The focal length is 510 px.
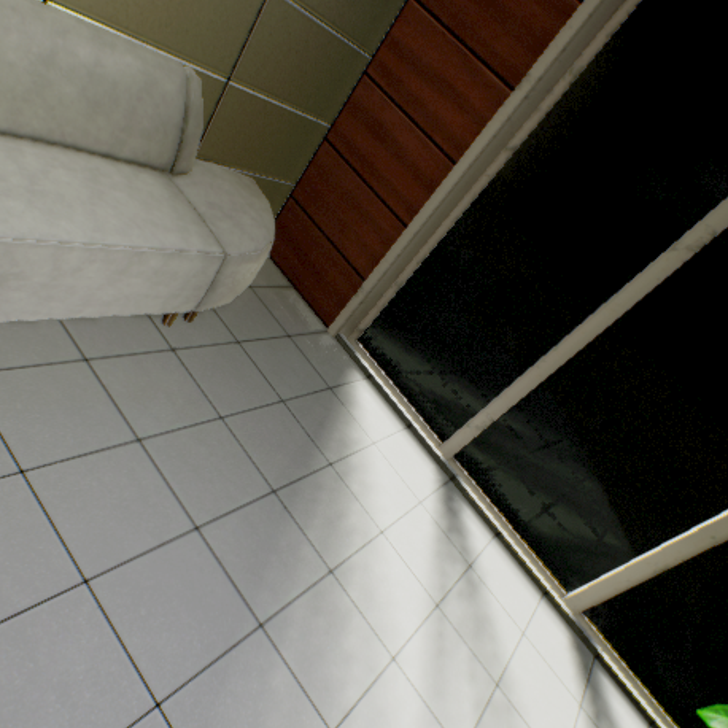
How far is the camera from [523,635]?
299cm

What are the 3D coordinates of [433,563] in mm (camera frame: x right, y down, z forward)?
(414, 1204, 2945)

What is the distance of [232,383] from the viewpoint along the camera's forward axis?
9.78ft

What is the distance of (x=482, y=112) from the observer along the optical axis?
3317mm

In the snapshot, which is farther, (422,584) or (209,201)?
(209,201)

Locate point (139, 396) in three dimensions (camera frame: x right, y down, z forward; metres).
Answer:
(-1.11, 0.17, 2.50)

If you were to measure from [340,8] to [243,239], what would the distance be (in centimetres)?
150

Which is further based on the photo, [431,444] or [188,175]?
[431,444]

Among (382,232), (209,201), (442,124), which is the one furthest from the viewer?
(382,232)

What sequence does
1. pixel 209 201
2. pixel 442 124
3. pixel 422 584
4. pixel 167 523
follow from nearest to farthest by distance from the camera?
pixel 167 523 → pixel 422 584 → pixel 209 201 → pixel 442 124

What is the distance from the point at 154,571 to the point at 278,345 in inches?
74.4

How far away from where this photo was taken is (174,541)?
2.06m

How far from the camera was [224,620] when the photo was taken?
195cm

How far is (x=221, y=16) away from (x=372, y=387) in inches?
94.7

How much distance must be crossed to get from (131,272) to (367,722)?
88.6 inches

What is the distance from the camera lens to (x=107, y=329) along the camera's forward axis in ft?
8.80

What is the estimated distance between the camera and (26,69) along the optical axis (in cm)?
216

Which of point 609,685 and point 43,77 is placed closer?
point 43,77

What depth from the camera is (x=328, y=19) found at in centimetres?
321

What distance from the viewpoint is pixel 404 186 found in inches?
144

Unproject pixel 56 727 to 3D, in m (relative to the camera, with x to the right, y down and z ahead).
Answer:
(-0.93, 1.10, 1.41)

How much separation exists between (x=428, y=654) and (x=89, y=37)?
128 inches

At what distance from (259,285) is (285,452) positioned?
1.60 metres
